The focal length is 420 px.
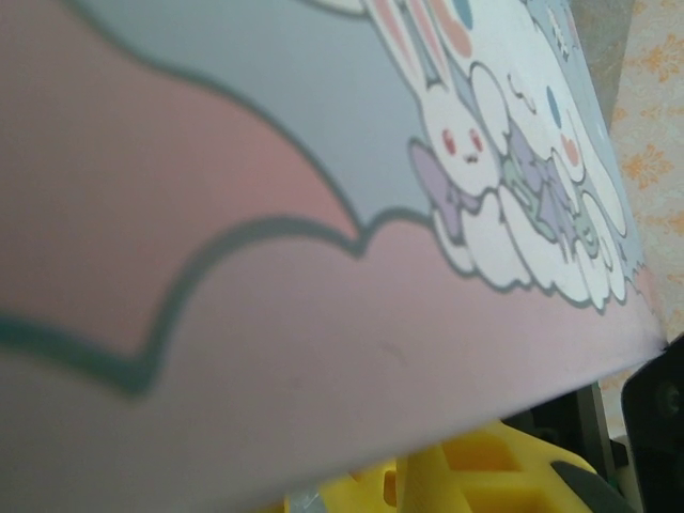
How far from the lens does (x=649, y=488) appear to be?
0.112m

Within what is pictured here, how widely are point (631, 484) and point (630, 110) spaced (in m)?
0.595

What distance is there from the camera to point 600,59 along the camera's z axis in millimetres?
440

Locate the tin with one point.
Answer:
(267, 214)

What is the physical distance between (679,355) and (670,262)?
560 millimetres

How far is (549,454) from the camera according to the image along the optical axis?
0.212ft

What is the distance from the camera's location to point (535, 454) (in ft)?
0.212

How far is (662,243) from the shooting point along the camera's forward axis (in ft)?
1.805

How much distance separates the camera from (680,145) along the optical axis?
1.769 feet

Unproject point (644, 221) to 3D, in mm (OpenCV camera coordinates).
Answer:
(417, -48, 563)

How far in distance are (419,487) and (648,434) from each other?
0.301ft

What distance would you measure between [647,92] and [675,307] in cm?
28.9

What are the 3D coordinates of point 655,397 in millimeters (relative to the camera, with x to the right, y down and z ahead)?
(86, 38, 112)

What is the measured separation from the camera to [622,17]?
1.566 feet

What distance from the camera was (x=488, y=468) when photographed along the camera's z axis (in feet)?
0.225
